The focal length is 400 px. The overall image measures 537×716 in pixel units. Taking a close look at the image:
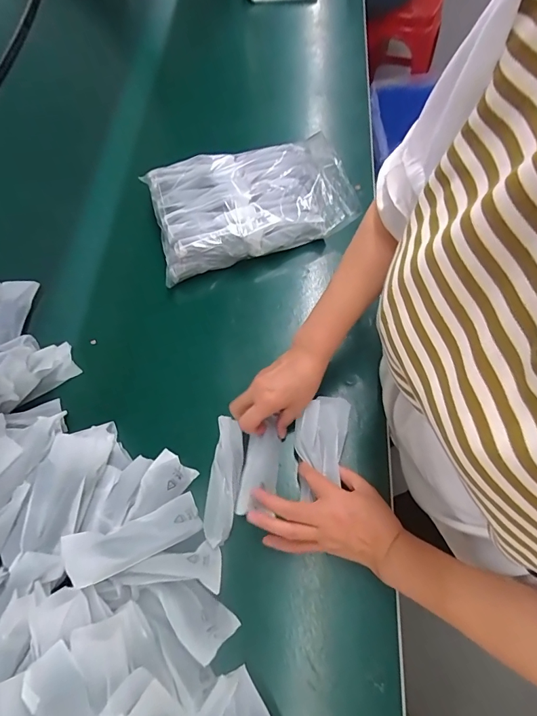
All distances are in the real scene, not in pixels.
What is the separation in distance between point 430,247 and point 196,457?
573 mm

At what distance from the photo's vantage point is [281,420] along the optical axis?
19.70 inches

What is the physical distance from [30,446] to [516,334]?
0.499m

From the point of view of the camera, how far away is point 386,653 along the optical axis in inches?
17.69

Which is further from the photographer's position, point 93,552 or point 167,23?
point 167,23

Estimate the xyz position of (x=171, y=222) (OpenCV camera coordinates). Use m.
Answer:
(-0.150, -0.211, 0.618)

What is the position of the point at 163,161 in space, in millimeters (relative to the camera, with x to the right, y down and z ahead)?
(-315, -587, 1187)

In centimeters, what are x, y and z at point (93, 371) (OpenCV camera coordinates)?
(-27.2, 2.2, 61.6)

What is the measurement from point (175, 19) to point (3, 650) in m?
1.338

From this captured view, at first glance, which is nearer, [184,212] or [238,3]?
[184,212]

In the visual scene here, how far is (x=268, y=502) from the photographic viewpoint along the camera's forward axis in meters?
0.445

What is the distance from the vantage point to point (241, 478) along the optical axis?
1.586 ft

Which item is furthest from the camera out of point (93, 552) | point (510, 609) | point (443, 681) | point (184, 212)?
point (443, 681)

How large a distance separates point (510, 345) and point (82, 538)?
17.77 inches

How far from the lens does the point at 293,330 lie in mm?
748

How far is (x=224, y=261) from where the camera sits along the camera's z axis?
0.637 m

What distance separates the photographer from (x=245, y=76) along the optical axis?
1187 millimetres

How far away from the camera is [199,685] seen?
41.7cm

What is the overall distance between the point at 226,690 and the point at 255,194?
0.658m

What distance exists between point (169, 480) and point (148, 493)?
2.8cm

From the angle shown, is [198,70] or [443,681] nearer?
[198,70]

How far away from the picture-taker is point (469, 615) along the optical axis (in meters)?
0.342

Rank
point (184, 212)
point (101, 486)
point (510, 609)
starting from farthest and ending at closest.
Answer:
point (184, 212), point (101, 486), point (510, 609)
